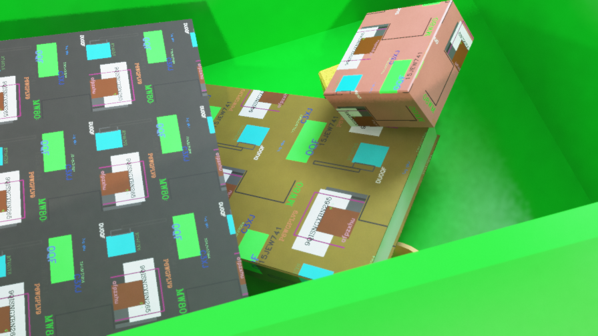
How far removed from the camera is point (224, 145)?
49.0cm

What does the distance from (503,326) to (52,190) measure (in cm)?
28.8

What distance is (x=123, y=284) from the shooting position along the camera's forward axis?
372 millimetres

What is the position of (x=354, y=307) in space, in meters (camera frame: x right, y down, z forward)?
(0.020, 0.051, 0.219)

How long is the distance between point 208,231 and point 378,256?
11.2 centimetres

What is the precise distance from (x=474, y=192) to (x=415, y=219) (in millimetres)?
51

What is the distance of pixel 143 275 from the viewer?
0.376m

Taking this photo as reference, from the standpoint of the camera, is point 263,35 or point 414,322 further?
point 263,35

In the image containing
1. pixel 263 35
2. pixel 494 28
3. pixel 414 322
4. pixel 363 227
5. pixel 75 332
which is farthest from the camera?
pixel 263 35

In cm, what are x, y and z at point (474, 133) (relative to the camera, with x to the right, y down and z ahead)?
(14.7, -2.9, 50.9)

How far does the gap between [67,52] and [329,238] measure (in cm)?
23.6

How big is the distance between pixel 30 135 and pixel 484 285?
1.050 ft

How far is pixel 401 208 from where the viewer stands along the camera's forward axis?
16.48 inches

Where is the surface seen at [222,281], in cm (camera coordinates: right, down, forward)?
(-4.8, 7.1, 37.9)

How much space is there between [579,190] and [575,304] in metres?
0.224

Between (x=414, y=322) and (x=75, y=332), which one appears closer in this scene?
(x=414, y=322)

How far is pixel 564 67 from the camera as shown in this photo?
431mm

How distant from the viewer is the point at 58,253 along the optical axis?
1.235 ft

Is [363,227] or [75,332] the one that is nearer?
[75,332]

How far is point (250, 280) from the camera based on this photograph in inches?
18.65

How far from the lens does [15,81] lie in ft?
1.410

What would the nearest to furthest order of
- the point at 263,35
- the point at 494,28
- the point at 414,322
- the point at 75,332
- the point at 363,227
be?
the point at 414,322, the point at 75,332, the point at 363,227, the point at 494,28, the point at 263,35

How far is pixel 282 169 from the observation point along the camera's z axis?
0.454 m
